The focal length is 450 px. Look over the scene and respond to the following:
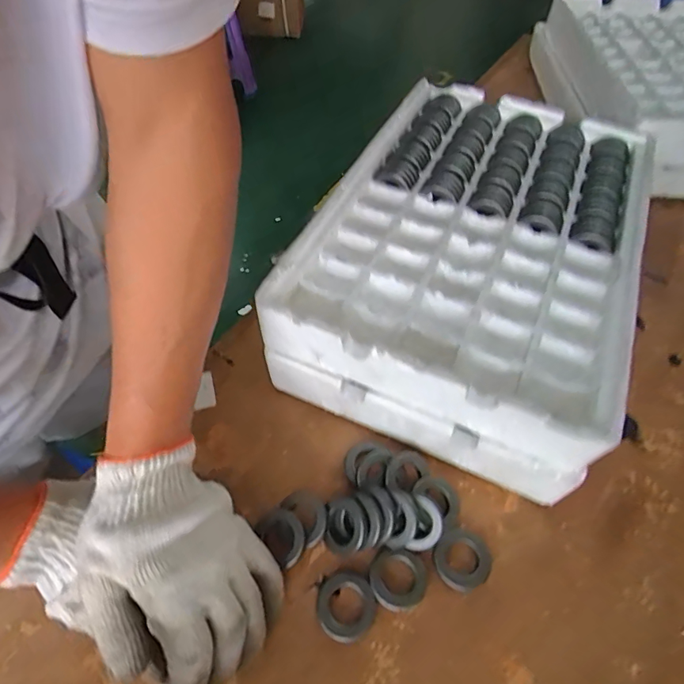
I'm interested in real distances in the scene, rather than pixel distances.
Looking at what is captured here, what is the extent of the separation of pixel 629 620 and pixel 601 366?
0.632 ft

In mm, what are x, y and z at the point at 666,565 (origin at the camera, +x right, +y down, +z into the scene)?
(261, 180, 365)

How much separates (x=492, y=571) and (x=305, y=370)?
0.740ft

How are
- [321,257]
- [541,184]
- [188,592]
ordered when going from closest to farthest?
[188,592]
[321,257]
[541,184]

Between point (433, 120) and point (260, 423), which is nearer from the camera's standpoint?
point (260, 423)

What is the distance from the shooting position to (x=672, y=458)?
0.422 m

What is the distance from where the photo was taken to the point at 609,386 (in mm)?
341

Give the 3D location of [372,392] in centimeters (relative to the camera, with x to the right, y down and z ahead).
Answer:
(2.6, 4.3, 38.7)

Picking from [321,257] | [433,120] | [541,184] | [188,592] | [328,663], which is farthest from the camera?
[433,120]

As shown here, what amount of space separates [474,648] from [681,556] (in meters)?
0.191

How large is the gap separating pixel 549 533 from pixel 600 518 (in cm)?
4.8

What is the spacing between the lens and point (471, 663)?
0.329 m

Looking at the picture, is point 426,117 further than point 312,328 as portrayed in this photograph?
Yes

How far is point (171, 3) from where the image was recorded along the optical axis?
198 millimetres

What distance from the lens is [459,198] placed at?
480 millimetres

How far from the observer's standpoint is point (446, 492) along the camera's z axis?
0.386 meters

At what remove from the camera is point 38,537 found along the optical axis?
11.75 inches

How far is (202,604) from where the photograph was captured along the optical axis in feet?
0.928

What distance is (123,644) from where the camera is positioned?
265mm

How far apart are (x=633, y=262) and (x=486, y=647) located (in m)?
0.368

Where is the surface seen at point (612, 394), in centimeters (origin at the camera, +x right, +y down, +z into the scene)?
(19.9, 3.9, 33.4)

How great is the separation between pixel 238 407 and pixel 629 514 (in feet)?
1.194

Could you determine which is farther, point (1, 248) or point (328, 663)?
point (328, 663)
